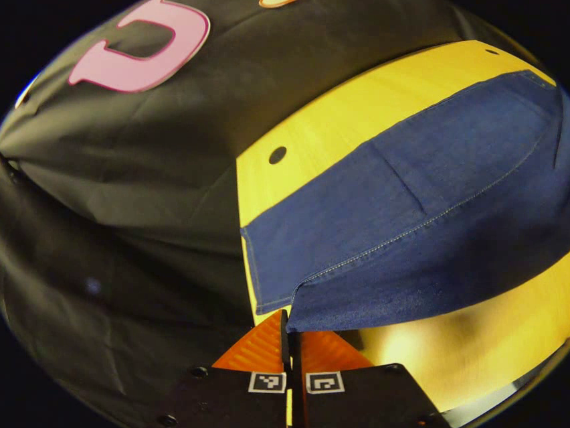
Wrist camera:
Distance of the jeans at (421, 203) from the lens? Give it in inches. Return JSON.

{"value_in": 9.1}

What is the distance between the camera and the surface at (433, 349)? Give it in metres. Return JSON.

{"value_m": 0.138}

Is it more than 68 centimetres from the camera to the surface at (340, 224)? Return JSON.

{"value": false}

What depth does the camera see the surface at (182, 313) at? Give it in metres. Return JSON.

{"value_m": 0.537}

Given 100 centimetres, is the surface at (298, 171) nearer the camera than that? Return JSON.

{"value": true}

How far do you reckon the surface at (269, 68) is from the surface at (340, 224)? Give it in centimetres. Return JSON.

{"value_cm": 50.9}

